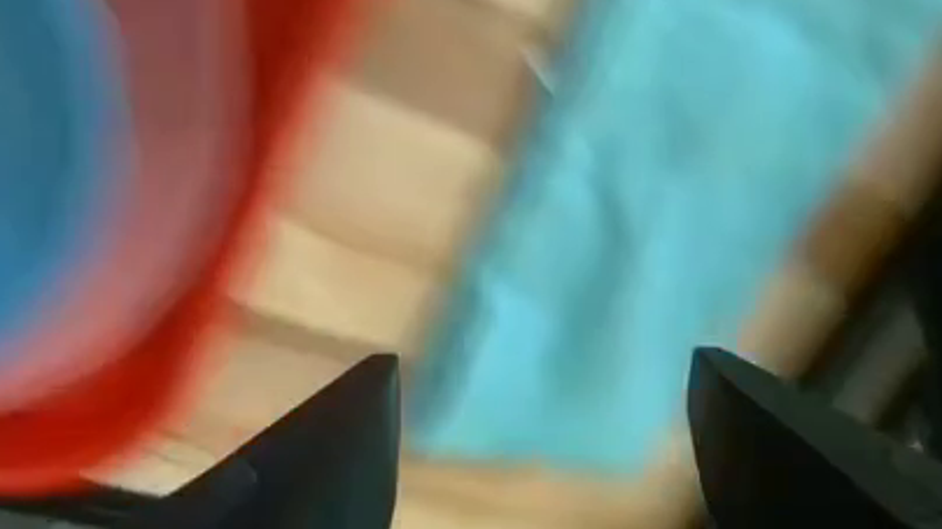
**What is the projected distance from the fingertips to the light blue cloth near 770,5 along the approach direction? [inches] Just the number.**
6.6

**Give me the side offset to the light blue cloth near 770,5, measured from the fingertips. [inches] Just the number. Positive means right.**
3.5

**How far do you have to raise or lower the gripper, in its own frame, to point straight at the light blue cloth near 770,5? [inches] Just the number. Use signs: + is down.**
-1.7

